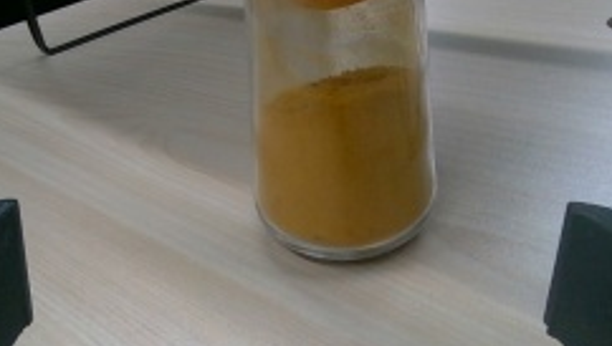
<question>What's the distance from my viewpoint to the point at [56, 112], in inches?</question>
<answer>About 17 inches.</answer>
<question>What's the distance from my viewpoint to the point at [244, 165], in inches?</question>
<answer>About 13 inches.</answer>
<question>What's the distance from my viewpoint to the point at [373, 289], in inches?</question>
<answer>About 10 inches.</answer>
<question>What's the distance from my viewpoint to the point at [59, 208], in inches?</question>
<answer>About 12 inches.</answer>
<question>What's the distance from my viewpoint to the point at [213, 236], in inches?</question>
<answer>About 11 inches.</answer>
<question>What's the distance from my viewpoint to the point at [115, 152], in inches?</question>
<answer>About 14 inches.</answer>
